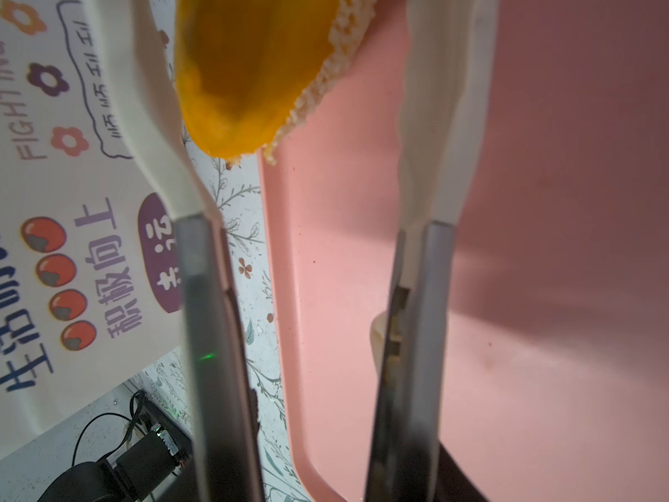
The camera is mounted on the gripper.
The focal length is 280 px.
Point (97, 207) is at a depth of 0.14m.
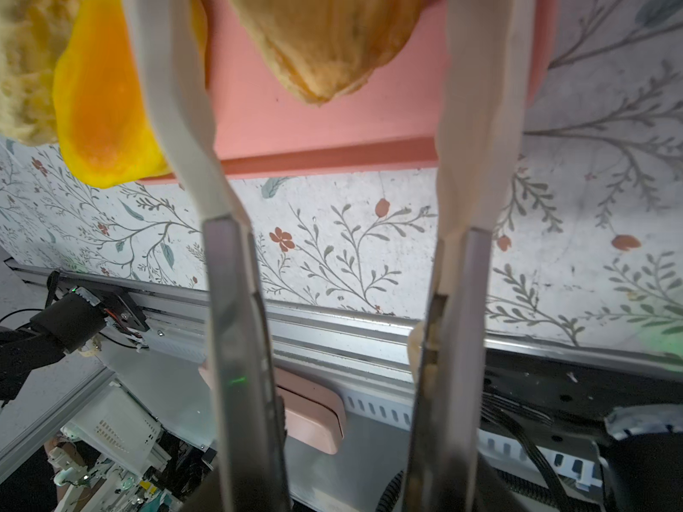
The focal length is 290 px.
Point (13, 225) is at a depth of 0.44m.
